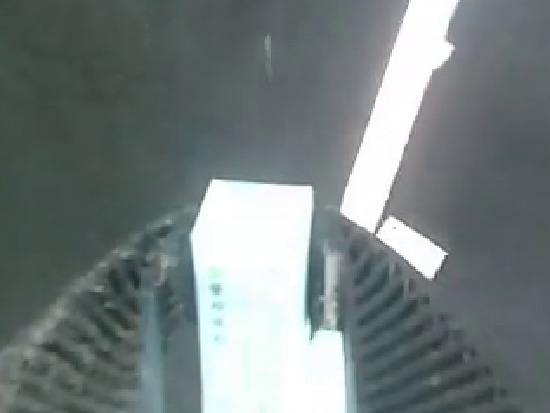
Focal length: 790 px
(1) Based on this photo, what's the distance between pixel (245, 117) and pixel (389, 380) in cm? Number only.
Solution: 14.0
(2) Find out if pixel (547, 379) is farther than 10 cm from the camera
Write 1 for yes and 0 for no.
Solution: 1
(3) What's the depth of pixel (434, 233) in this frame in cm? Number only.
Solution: 24.0
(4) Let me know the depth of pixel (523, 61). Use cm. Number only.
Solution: 23.4
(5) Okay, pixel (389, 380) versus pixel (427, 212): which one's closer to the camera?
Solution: pixel (389, 380)
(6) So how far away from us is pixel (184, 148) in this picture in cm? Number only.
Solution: 22.8
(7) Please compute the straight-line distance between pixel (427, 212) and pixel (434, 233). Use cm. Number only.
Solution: 0.7
